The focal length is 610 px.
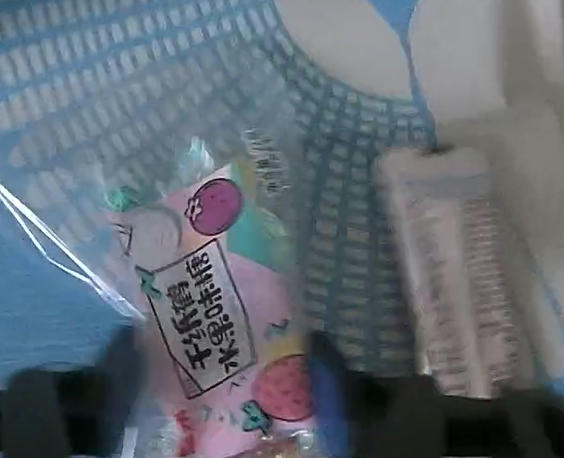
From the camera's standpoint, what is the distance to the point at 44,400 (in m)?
0.086

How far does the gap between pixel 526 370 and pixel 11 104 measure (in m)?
0.183

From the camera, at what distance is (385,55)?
0.193 m

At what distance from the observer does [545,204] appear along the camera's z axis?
19.5cm

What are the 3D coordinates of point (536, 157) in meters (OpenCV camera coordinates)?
(0.088, -0.024, 0.197)

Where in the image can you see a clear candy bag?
(219,296)

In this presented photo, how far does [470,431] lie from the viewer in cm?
9.2

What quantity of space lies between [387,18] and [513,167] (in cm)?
6.5

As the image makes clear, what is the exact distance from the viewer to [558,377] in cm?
18.2

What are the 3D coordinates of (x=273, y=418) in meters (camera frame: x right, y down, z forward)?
(-0.002, 0.047, 0.145)

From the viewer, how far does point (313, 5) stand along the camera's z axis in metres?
0.189

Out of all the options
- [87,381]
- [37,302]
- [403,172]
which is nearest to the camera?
[87,381]

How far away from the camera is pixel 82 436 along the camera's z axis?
93mm

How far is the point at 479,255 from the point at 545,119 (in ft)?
0.188

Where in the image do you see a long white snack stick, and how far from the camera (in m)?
(456, 272), 0.185 m

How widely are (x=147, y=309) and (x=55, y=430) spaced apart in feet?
0.221

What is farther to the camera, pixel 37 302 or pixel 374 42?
pixel 374 42

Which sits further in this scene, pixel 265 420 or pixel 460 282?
pixel 460 282

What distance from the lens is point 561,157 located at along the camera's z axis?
7.83 inches
